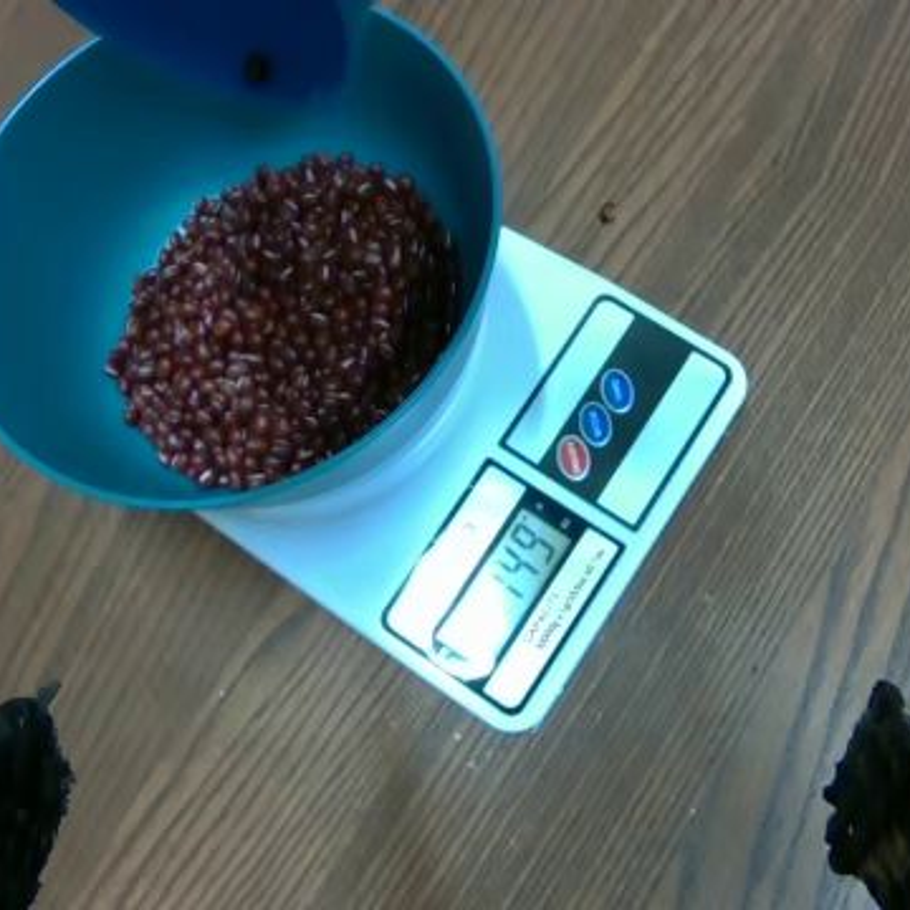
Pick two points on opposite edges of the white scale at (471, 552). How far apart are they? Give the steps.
Physical span ~ 15.1 cm
Edge pixels: (361, 633), (611, 284)
Span in pixels = sqrt((611 - 361)**2 + (633 - 284)**2) = 429 px
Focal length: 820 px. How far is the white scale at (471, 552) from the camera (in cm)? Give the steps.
Distance from the camera = focal length * physical span / span in pixels = 820 * 15.1 / 429 = 28.9 cm
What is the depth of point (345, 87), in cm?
27.5
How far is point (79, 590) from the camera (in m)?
0.317
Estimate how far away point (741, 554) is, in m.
0.282
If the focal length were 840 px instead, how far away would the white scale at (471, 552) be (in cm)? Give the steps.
Distance from the camera = focal length * physical span / span in pixels = 840 * 15.1 / 429 = 29.6 cm
